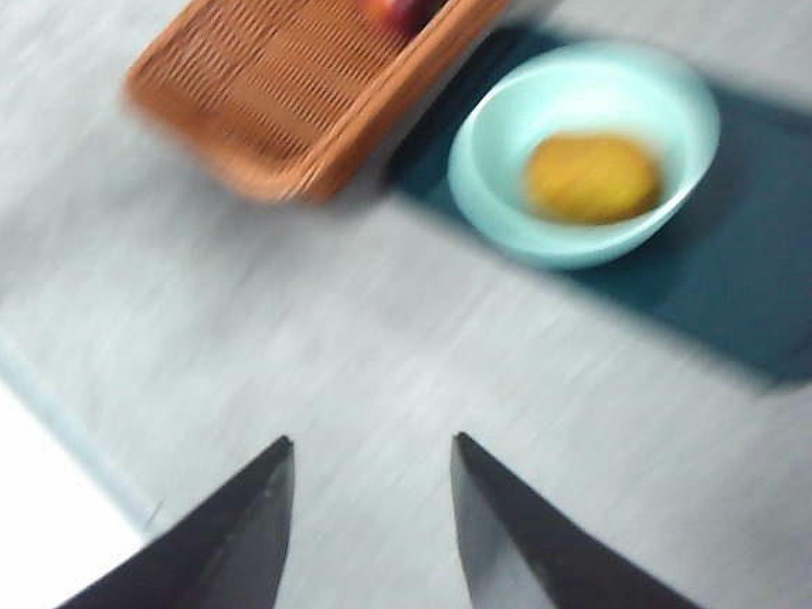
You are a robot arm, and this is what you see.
Left or right: which lateral move takes the gripper away from the bowl at pixel 624,88?

left

Is your hand currently to the left of the wicker basket at pixel 271,77? Return a boolean.

false

